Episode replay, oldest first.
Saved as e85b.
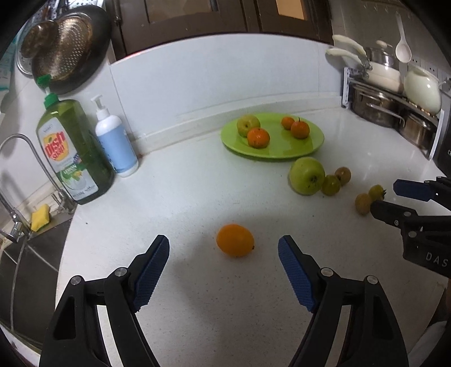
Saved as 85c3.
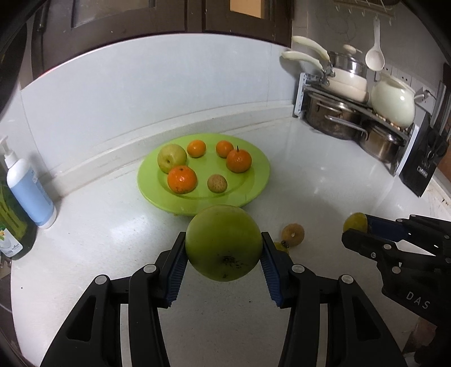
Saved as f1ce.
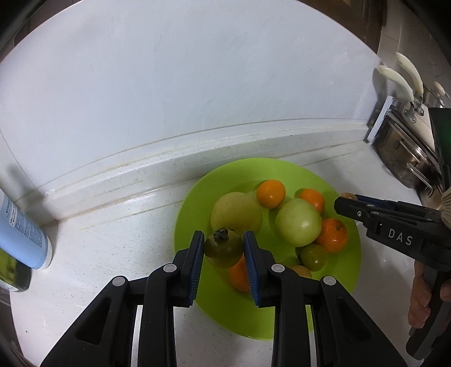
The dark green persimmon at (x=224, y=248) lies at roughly 10.9 centimeters from the camera.
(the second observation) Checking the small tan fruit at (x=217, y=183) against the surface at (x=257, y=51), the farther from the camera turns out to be the surface at (x=257, y=51).
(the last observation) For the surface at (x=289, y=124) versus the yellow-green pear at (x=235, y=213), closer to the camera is the yellow-green pear at (x=235, y=213).
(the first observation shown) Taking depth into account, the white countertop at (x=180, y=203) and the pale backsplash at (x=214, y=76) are 31.6 centimeters apart.
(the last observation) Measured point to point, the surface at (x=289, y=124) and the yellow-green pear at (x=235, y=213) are 18.2 centimeters apart.
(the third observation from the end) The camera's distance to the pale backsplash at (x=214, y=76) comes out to 35.1 centimeters.
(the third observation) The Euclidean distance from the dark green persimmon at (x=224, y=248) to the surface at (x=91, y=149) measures 18.0 centimeters.
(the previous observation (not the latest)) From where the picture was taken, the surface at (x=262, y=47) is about 32.9 centimeters away.
